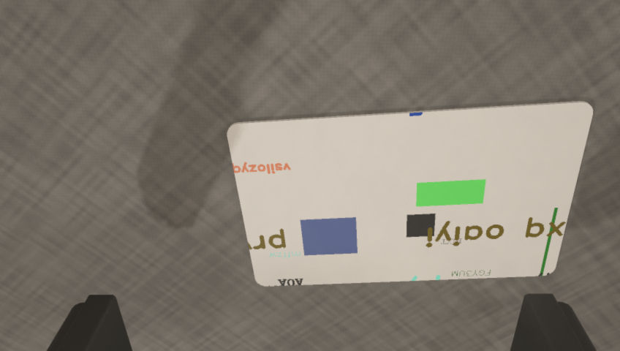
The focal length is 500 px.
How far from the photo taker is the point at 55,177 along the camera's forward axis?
0.130 metres

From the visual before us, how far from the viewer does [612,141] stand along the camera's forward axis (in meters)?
0.119

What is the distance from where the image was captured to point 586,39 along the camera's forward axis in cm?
10.6

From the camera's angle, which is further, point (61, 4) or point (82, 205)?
point (82, 205)

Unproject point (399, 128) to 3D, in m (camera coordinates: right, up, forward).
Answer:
(0.021, 0.011, 0.118)

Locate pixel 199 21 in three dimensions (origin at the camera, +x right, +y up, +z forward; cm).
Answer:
(-2.4, 3.3, 10.7)

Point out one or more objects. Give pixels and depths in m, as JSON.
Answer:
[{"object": "card", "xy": [409, 193], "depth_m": 0.128}]

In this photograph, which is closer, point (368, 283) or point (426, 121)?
point (426, 121)

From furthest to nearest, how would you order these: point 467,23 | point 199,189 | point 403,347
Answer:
point 403,347 > point 199,189 > point 467,23

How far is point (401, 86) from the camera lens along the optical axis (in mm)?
113

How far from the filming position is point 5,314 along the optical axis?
15.9 centimetres

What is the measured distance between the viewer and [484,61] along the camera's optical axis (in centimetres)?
11.0

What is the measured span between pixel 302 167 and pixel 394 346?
7.5 centimetres

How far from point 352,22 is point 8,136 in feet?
0.293

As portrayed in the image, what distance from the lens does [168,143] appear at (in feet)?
0.405

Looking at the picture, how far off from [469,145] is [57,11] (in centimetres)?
9.8

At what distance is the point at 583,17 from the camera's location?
0.341ft
